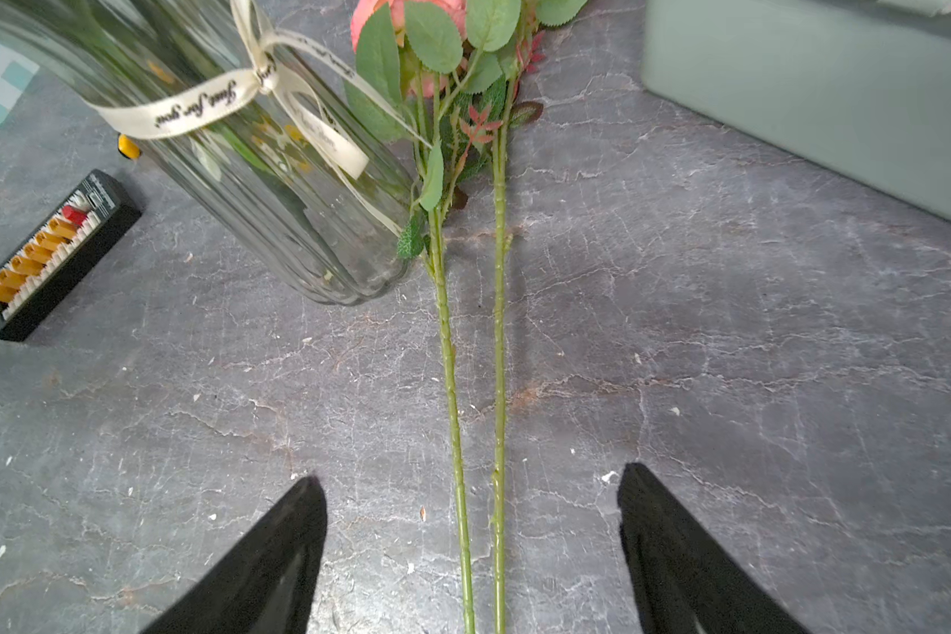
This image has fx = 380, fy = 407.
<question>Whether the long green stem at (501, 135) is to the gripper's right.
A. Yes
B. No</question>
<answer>A</answer>
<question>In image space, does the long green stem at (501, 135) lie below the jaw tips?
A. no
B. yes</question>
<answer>A</answer>
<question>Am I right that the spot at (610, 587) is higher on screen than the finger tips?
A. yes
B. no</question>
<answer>B</answer>
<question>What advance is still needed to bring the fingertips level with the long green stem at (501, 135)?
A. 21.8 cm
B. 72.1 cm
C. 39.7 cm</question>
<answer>A</answer>
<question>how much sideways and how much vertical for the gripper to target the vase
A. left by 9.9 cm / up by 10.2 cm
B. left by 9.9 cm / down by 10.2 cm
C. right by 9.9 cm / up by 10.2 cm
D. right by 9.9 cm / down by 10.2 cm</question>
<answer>A</answer>
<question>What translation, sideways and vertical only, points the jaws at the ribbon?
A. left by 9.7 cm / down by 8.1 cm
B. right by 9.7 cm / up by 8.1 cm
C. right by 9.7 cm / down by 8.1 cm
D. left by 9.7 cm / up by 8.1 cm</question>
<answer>D</answer>
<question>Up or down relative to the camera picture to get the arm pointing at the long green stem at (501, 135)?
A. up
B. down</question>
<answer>A</answer>
